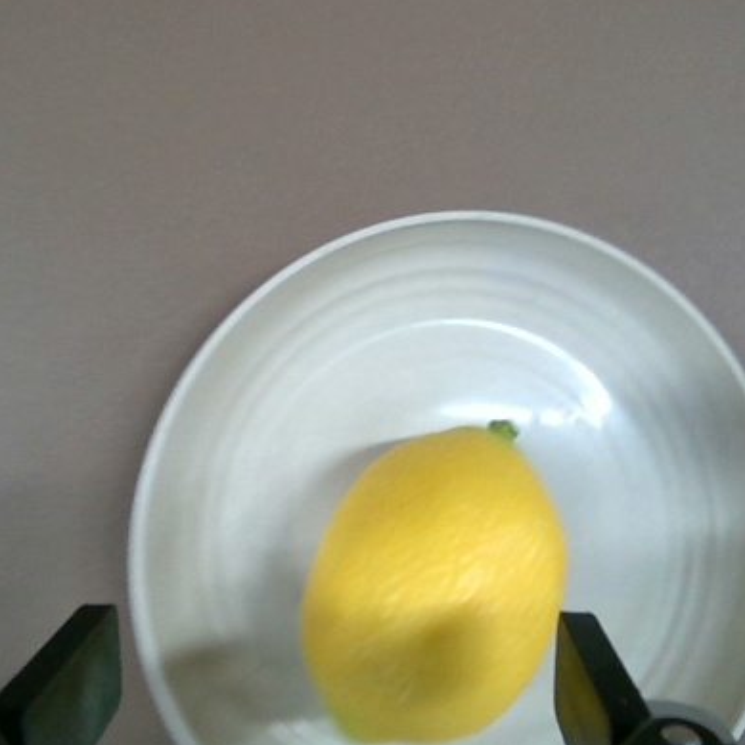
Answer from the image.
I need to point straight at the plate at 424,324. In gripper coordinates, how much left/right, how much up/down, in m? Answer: 0.022 right, 0.069 up
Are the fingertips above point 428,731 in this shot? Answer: yes
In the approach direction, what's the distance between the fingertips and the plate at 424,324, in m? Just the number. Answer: 0.077
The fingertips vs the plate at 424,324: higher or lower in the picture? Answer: lower
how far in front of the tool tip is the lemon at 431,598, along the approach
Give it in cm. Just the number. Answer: 0.6
